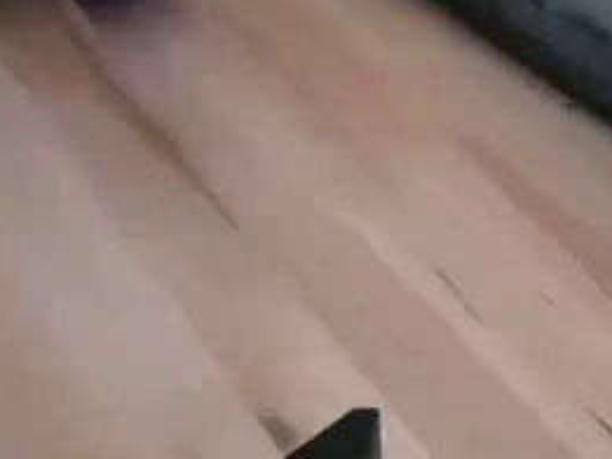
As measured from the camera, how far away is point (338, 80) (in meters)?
0.466

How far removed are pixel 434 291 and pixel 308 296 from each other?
5.8 cm

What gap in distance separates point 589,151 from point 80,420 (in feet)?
0.895

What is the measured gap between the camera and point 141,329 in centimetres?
35.7

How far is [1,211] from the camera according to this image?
0.436 meters

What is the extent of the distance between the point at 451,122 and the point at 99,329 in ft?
0.688

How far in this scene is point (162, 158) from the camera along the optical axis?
444mm

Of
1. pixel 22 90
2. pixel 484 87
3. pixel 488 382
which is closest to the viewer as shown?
pixel 488 382

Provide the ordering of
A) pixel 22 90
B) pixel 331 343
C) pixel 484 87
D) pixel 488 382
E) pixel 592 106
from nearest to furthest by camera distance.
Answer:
pixel 488 382 < pixel 331 343 < pixel 592 106 < pixel 484 87 < pixel 22 90

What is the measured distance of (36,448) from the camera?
322mm

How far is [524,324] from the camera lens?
31.4cm

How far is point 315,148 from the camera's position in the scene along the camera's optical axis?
425 millimetres

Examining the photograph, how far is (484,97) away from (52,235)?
0.241 metres

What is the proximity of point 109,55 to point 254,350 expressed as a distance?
0.275 m

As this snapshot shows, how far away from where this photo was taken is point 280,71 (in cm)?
48.5

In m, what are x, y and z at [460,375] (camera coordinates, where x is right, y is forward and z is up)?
(0.063, 0.303, -0.060)

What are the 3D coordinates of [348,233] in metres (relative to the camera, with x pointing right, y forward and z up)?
(0.022, 0.374, -0.002)

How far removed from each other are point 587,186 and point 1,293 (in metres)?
0.289

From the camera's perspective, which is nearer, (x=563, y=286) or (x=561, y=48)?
(x=563, y=286)

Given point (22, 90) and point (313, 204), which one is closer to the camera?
point (313, 204)

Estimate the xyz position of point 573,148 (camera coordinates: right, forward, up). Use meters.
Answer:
(0.139, 0.385, 0.043)

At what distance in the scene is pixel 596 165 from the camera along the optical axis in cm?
37.4

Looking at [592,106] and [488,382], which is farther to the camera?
[592,106]
